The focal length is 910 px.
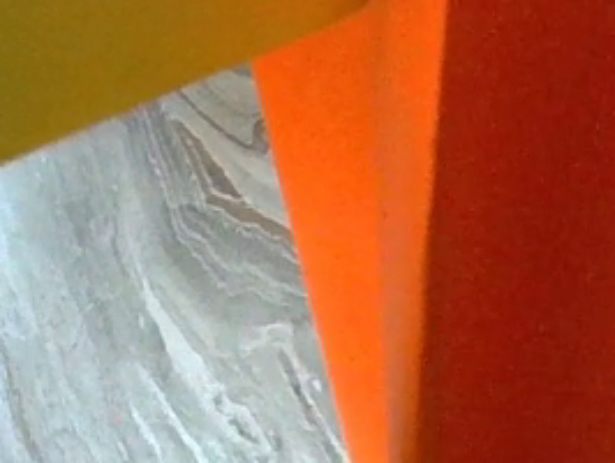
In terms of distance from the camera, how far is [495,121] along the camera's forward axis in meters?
0.078

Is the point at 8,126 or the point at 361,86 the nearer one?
the point at 8,126

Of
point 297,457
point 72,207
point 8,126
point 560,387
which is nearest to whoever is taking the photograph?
point 8,126

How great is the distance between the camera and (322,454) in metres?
0.125

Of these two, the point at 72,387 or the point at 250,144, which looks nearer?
the point at 250,144

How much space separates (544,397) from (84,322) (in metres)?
0.127

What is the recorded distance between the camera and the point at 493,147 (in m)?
0.079

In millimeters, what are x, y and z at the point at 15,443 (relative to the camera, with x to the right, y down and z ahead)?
(-73, 53, 236)

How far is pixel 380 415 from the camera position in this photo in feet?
0.346

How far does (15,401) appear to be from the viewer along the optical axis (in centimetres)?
23.3

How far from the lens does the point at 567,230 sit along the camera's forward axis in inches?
3.02

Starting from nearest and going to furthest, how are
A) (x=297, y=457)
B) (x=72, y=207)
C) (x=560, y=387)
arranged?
(x=560, y=387) → (x=297, y=457) → (x=72, y=207)

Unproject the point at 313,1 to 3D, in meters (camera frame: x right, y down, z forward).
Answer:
(0.000, -0.016, 0.061)

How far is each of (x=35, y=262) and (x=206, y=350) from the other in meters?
0.076

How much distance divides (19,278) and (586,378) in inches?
6.58

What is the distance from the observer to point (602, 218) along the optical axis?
0.245 ft

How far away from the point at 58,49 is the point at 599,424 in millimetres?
58

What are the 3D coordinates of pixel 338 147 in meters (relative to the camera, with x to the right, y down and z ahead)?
(0.004, -0.010, 0.103)

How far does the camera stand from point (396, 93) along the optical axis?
9.0 cm

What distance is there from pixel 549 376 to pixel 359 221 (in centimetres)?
3.0

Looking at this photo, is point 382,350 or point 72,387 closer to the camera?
point 382,350

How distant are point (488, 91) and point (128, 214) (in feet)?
0.332

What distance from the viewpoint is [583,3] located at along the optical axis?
7.1 cm
